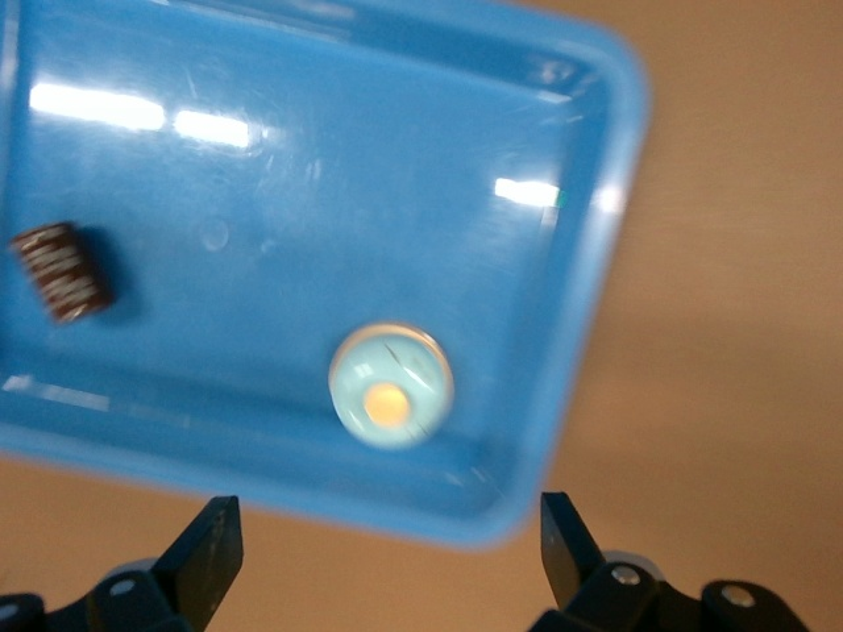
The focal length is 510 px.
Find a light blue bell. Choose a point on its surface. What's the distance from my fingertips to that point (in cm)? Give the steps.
Where the fingertips would meet: at (390, 503), depth ≈ 16.4 cm
Light blue bell: at (391, 385), depth ≈ 24.1 cm
Ahead = object depth - fingertip depth = 24.1 - 16.4 = 7.7 cm
Right of the fingertips ≈ -0.5 cm
Down from the fingertips ≈ -2.8 cm
Straight-line distance = √(ahead² + right² + down²) = √(7.7² + (-0.5)² + (-2.8)²) = 8.2 cm
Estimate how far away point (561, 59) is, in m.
0.23
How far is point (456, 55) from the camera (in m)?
0.24
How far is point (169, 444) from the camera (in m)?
0.28
